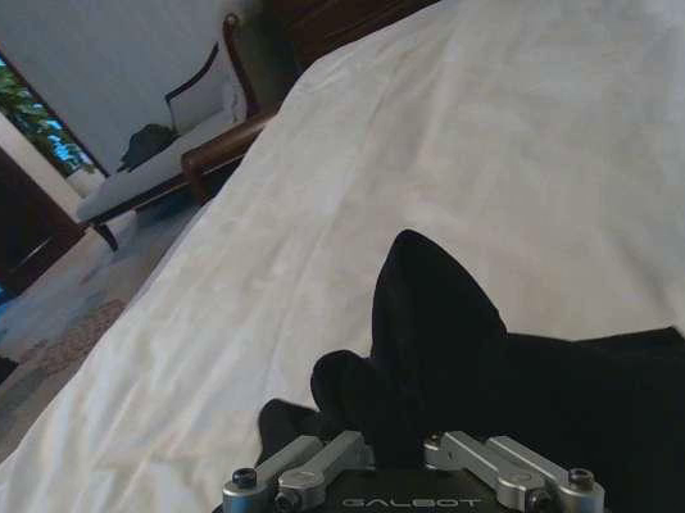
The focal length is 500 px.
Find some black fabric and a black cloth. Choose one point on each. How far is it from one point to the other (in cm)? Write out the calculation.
Black fabric: at (154, 137), depth ≈ 349.4 cm
Black cloth: at (651, 409), depth ≈ 23.0 cm
Difference in the image plane ≈ 205.9 cm
Depth difference = 349.4 - 23.0 = 326.4 cm
Distance = √(difference in the image plane² + depth difference²) = √(205.9² + 326.4²) = 385.9 cm
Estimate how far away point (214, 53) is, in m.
3.276
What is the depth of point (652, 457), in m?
0.218
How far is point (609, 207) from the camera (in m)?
0.370
